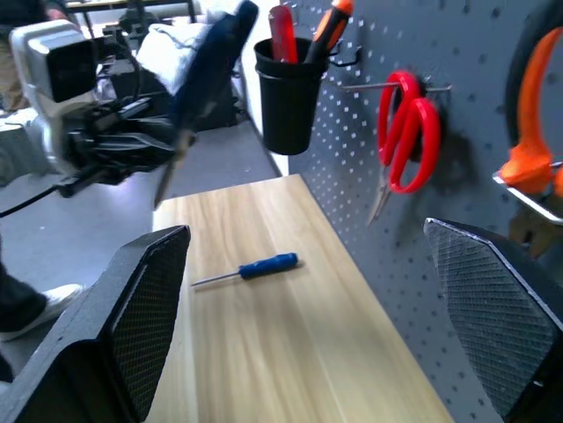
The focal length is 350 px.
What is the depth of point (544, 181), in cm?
15.1
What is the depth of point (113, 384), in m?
0.062
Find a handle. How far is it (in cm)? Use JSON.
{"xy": [423, 114], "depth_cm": 24.5}
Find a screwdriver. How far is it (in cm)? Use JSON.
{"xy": [335, 19], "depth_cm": 32.9}
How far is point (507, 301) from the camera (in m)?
0.069
